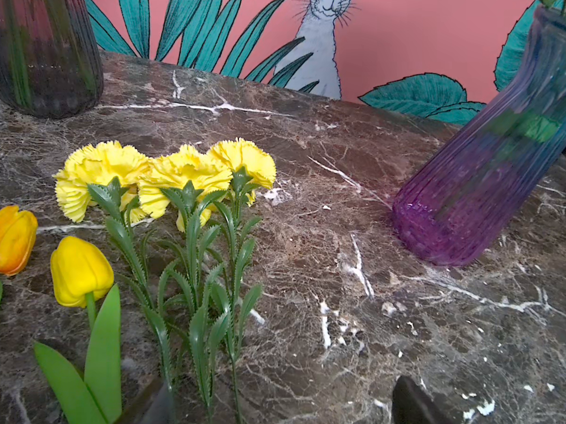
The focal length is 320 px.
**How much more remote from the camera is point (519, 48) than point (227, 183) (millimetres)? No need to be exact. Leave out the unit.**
320

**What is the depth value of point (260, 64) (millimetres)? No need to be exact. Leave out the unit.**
533

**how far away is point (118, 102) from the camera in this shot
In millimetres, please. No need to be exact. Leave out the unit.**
379

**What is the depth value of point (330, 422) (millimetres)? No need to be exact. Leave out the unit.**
219

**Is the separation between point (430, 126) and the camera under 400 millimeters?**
No

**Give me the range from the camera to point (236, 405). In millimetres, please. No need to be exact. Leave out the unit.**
208

